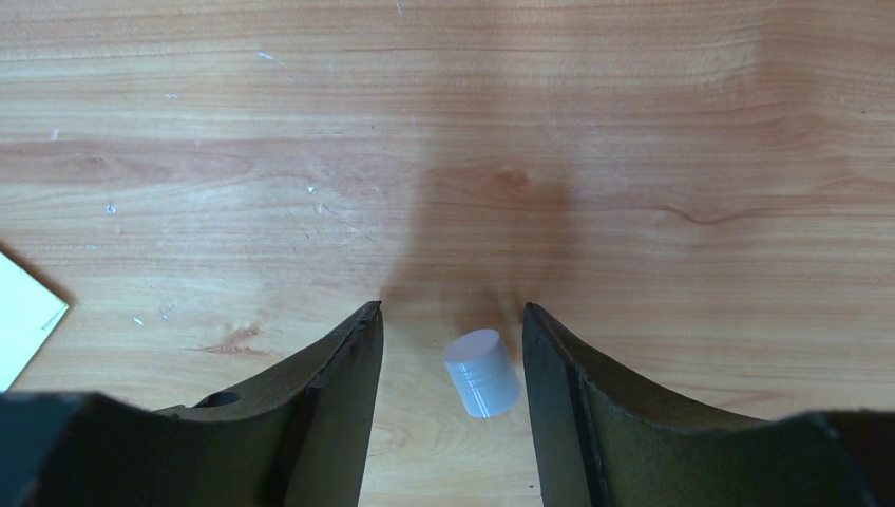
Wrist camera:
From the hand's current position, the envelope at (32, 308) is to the left.
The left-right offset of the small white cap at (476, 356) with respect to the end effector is 0.008 metres to the right.
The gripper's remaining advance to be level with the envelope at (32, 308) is 0.007 metres.
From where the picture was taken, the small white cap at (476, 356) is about 0.137 metres away.
